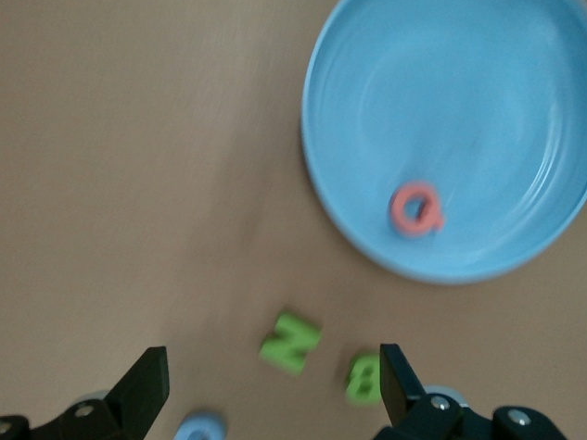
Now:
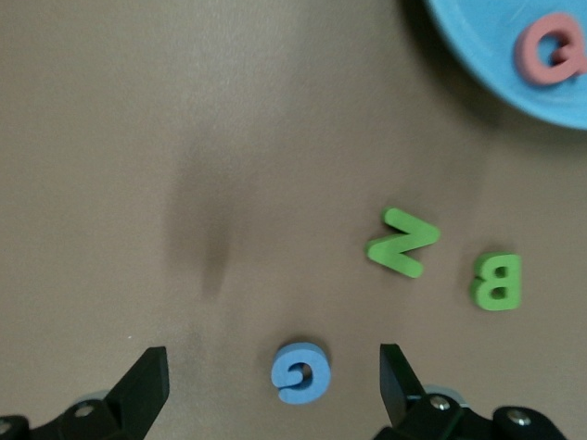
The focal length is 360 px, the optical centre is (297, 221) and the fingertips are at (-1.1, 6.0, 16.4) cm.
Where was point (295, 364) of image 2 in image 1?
[196, 432]
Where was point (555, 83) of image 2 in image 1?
[419, 236]
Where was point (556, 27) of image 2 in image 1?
[418, 193]
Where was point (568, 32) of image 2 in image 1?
[427, 195]
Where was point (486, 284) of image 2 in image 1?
[355, 380]
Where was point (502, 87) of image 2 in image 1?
[370, 242]
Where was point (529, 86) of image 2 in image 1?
[398, 235]
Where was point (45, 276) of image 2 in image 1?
out of view
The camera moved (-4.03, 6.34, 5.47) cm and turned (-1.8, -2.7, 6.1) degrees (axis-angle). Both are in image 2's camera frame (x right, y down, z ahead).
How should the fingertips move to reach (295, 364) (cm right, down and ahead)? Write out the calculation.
In image 1: (196, 432)
Lens distortion: small
Corrected for the turn = (196, 432) rotated by (1.8, 2.7, -6.1) degrees = (237, 423)
Disparity in y = 423 - 364 = 59 px
Pixels from centre = 423 - 221 = 202 px
Depth = (focal length * move down - pixels from centre * move ahead) / disparity = (360 * 6.34 - 202 * 5.47) / 59 = (2282.4 - 1104.94) / 59 = 1177.46 / 59 = 20.0 cm
Right of the camera = (x - centre x) * depth / focal length = (295 - 297) * 20.0 / 360 = -0.1 cm
Down from the camera = (y - centre y) * depth / focal length = (364 - 221) * 20.0 / 360 = 7.9 cm
Offset = (right, down, depth) - fingertips = (-0.1, 7.9, 20.0) - (-1.1, 6.0, 16.4) = (1.0, 1.9, 3.6) cm
Would the fingertips close on that exact spot? no
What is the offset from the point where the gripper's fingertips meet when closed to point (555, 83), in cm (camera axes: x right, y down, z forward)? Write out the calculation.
In image 1: (419, 236)
Lens distortion: small
Corrected for the turn = (419, 236) rotated by (1.8, 2.7, -6.1) degrees = (438, 211)
Disparity in y = 211 - 83 = 128 px
Pixels from centre = 211 - 221 = -10 px
Depth = (focal length * move down - pixels from centre * move ahead) / disparity = (360 * 6.34 - (-10) * 5.47) / 128 = (2282.4 - (-54.7)) / 128 = 2337.1 / 128 = 18.3 cm
Right of the camera ≈ 13.3 cm
Down from the camera ≈ -7.0 cm
Offset = (right, down, depth) - fingertips = (13.3, -7.0, 18.3) - (-1.1, 6.0, 16.4) = (14.4, -13.0, 1.9) cm
Would the fingertips close on that exact spot? no
